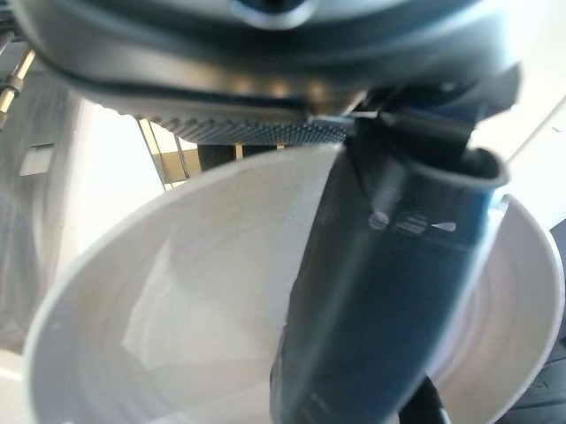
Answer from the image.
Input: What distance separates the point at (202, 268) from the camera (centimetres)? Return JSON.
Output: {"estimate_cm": 11.2}
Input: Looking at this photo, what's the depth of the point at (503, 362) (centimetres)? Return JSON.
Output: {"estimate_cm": 12.5}
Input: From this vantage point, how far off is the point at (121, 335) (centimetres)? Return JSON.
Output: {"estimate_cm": 11.0}
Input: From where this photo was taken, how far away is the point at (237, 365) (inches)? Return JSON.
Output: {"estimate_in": 5.2}
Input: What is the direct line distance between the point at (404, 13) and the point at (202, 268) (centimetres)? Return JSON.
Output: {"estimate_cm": 10.4}
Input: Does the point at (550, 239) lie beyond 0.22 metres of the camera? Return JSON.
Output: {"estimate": false}
